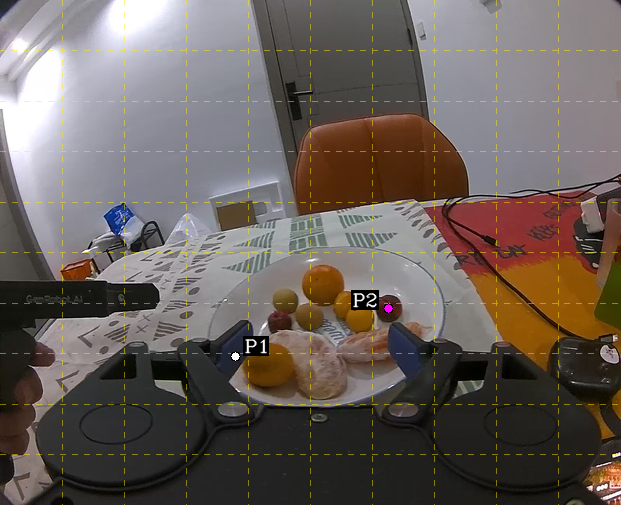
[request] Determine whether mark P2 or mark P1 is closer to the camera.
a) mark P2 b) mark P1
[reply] b) mark P1
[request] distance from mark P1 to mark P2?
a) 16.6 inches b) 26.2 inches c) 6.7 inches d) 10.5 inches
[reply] c) 6.7 inches
